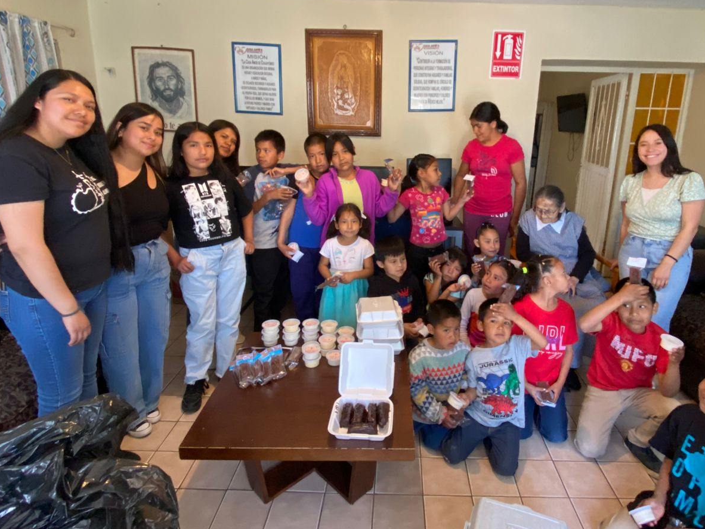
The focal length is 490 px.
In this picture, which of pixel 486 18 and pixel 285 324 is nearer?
pixel 285 324

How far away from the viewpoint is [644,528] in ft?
4.93

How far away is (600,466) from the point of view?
1.96 meters

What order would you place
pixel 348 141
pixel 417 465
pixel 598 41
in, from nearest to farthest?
pixel 417 465 < pixel 348 141 < pixel 598 41

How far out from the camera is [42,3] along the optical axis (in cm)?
318

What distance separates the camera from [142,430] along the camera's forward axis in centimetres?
224

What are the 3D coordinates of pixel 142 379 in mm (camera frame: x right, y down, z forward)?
(-947, 524, 2326)

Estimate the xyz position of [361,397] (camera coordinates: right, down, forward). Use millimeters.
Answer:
(39, 476, 1746)

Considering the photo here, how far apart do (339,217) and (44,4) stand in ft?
7.79

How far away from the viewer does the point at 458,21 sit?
11.3 feet

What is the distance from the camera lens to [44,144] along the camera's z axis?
5.13 feet

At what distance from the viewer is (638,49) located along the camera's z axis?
3345mm

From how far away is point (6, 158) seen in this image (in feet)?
4.74

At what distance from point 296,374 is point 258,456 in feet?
1.47

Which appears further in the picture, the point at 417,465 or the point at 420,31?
the point at 420,31

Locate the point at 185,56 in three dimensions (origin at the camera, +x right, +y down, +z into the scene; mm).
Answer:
(-1201, -1513, 3700)

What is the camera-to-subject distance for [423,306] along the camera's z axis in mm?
2679

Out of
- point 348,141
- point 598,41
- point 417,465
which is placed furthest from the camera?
point 598,41

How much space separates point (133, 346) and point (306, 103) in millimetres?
2299

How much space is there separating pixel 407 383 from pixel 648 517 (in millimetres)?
897

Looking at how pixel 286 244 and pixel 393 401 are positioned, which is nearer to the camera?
pixel 393 401

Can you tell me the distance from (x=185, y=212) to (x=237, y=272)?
37cm

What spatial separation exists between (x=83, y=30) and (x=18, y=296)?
9.08 feet
